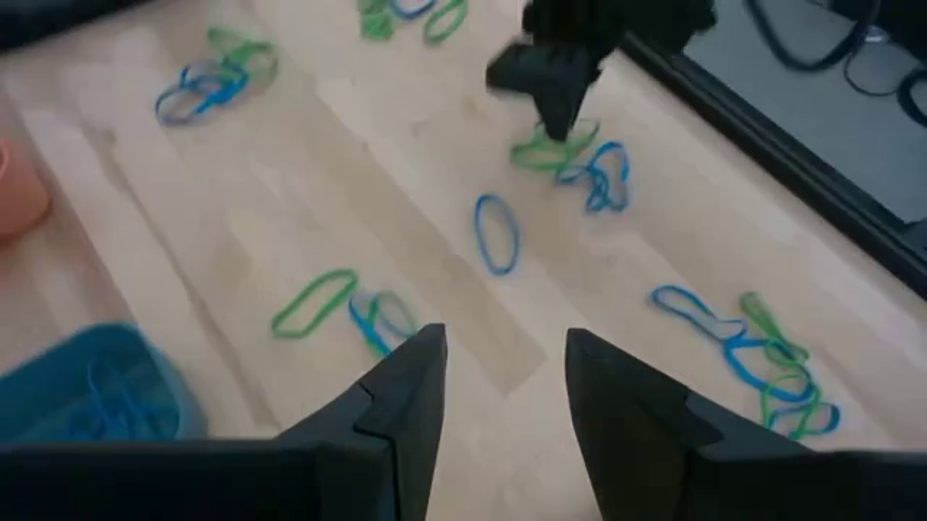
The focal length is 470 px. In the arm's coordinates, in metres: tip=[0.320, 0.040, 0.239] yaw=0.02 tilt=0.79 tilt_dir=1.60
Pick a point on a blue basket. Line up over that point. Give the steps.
Blue basket: at (102, 391)
Going straight down, the gripper lands at: (479, 436)
Offset right in the image ≈ -0.266 m
Offset up in the image ≈ 0.024 m
Image right, in the arm's axes = (cos(yaw), sin(yaw)) = (cos(0.02), sin(0.02)) = (1.000, 0.020)
Image up, in the arm's axes = (-sin(yaw), cos(yaw)) = (-0.020, 1.000)
Move = offset right × image right + offset up × image up = -0.266 × (1.000, 0.020) + 0.024 × (-0.020, 1.000) = (-0.266, 0.019) m
New position = tip + move = (0.320, 0.040) + (-0.266, 0.019) = (0.054, 0.059) m
Length of the move = √((-0.266)² + 0.019²) = 0.267 m
Already lined up (within 0.02 m)? 0.267 ≥ 0.02, so no
